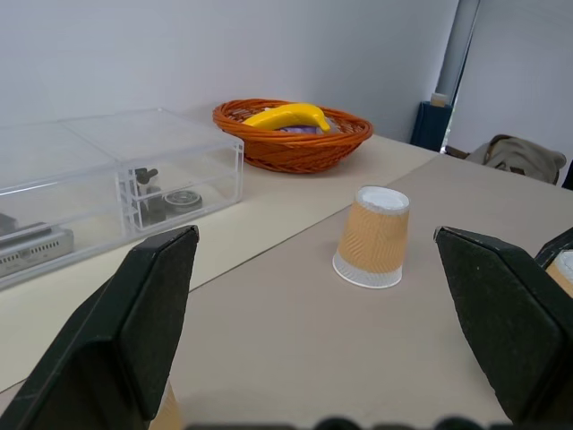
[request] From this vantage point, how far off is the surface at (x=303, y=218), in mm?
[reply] Approximately 463 mm.
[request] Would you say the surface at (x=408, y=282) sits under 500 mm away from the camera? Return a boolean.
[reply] true
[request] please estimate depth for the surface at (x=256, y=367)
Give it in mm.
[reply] Close to 255 mm.
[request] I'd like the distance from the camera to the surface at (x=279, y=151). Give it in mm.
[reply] The depth is 552 mm.
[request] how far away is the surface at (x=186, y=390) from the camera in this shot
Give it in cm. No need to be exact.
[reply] That's 23 cm.
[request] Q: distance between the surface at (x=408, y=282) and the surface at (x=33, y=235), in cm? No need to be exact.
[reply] Estimated: 36 cm.
